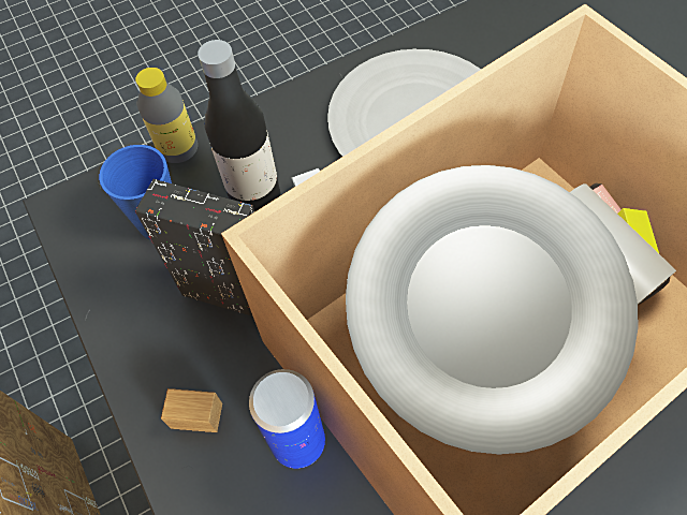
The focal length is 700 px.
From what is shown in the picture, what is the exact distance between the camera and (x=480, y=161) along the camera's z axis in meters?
0.73

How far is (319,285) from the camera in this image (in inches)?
27.65

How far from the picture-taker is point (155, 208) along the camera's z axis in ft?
2.03

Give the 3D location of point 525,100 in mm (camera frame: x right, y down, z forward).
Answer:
(181, -156, 695)

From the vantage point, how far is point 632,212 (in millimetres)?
678

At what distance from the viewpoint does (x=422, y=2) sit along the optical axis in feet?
6.47

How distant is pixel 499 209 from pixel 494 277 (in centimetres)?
5.7

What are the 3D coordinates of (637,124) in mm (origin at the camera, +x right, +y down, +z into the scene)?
(281, -127, 667)

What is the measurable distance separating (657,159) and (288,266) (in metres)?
0.37

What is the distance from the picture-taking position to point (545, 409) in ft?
1.73

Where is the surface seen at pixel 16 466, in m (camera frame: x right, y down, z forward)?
(-0.483, 0.308, 1.049)

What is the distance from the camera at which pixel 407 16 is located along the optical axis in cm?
194.7

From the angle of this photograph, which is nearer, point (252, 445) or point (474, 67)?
point (252, 445)

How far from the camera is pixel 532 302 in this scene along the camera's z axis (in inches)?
21.94

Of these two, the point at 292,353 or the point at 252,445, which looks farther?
the point at 252,445

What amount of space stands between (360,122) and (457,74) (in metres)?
0.14

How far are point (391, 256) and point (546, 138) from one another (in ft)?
1.11

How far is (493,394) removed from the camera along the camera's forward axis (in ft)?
1.76

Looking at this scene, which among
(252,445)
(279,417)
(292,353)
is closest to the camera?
(279,417)

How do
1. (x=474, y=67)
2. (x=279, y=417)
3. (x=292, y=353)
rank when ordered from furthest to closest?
(x=474, y=67) → (x=292, y=353) → (x=279, y=417)

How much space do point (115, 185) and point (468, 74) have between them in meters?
0.45

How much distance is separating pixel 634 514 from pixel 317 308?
14.18 inches
